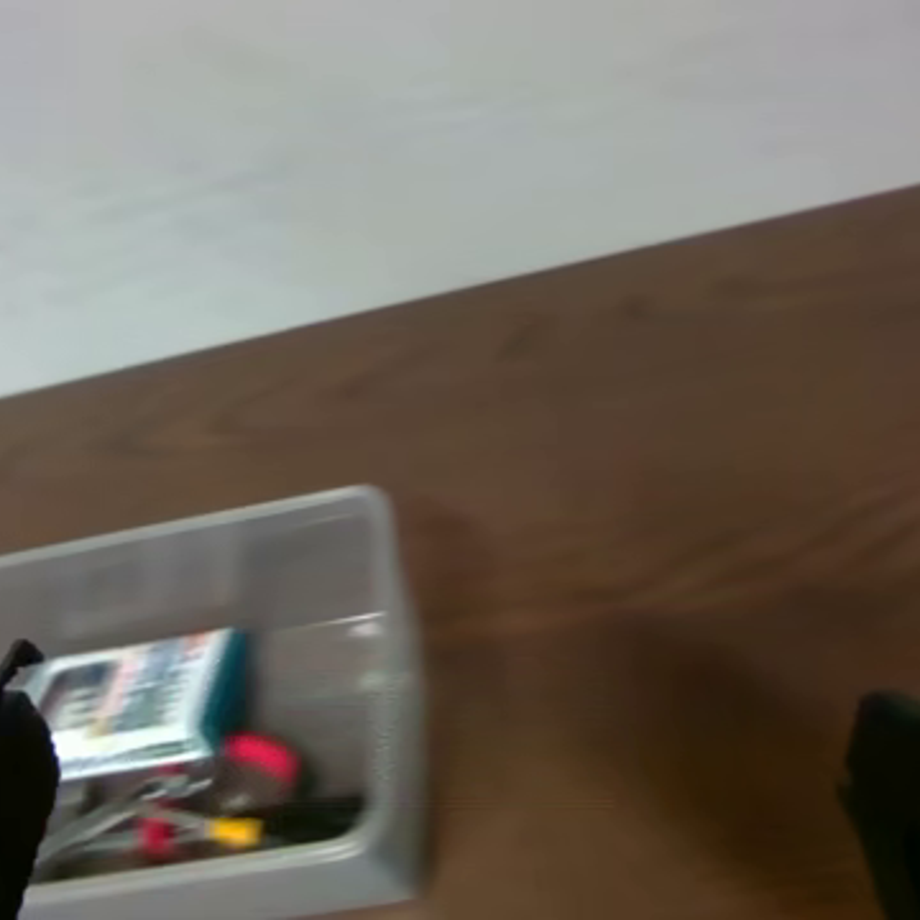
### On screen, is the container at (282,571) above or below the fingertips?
Above.

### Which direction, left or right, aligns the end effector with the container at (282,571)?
Left.

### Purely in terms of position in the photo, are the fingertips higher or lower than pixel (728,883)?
Higher.

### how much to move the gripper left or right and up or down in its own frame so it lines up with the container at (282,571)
4 inches to the left; 7 inches down.

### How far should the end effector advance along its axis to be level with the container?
~13 inches.

